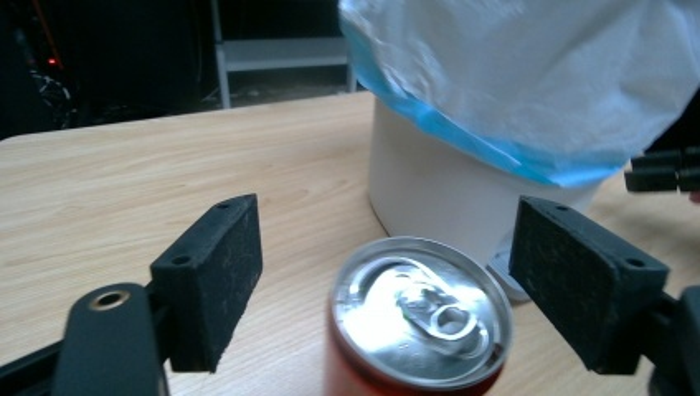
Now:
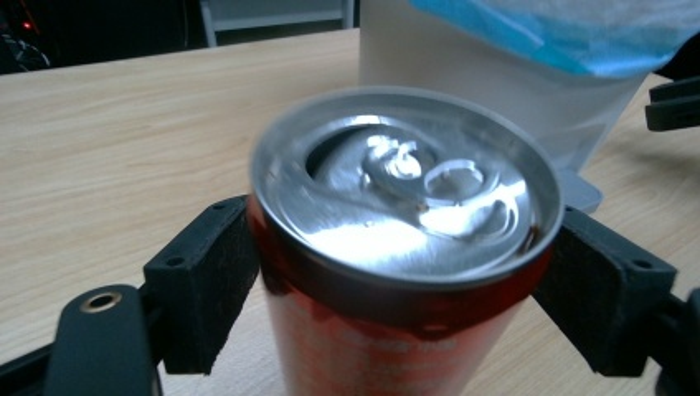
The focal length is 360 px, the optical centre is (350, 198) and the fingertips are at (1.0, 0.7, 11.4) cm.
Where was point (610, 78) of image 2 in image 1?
[573, 186]
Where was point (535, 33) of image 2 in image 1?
[514, 157]
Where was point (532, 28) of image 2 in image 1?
[511, 153]
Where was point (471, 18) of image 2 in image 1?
[465, 143]
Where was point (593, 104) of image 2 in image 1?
[564, 198]
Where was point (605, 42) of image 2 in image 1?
[567, 161]
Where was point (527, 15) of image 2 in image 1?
[508, 143]
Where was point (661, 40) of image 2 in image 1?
[611, 159]
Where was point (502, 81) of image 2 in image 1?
[490, 183]
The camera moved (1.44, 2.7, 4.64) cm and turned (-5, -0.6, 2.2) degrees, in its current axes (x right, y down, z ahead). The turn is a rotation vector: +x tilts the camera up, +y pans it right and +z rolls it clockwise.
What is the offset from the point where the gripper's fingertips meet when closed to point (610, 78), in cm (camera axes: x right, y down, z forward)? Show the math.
In image 1: (573, 186)
Lens distortion: small
Corrected for the turn = (573, 186) rotated by (5, 0.6, -2.2) degrees = (579, 145)
Disparity in y = 145 - 78 = 67 px
Pixels from centre = 145 - 198 = -53 px
Depth = (focal length · move down - pixels from centre · move ahead) / disparity = (360 · 2.7 - (-53) · 4.64) / 67 = (972 - (-245.92)) / 67 = 1217.92 / 67 = 18.2 cm
Right of the camera ≈ 13.3 cm
Down from the camera ≈ -6.2 cm
Offset = (right, down, depth) - fingertips = (13.3, -6.2, 18.2) - (1.0, 0.7, 11.4) = (12.3, -6.9, 6.8) cm
Between the fingers? no
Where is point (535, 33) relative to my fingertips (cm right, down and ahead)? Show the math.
In image 1: (514, 157)
Lens distortion: small
Corrected for the turn = (514, 157) rotated by (5, 0.6, -2.2) degrees = (519, 118)
Disparity in y = 118 - 33 = 85 px
Pixels from centre = 118 - 198 = -80 px
Depth = (focal length · move down - pixels from centre · move ahead) / disparity = (360 · 2.7 - (-80) · 4.64) / 85 = (972 - (-371.2)) / 85 = 1343.2 / 85 = 15.8 cm
Right of the camera = (x - centre x) · depth / focal length = (535 - 350) · 15.8 / 360 = 8.1 cm
Down from the camera = (y - centre y) · depth / focal length = (33 - 198) · 15.8 / 360 = -7.2 cm
Offset = (right, down, depth) - fingertips = (8.1, -7.2, 15.8) - (1.0, 0.7, 11.4) = (7.1, -7.9, 4.4) cm
Between the fingers? no
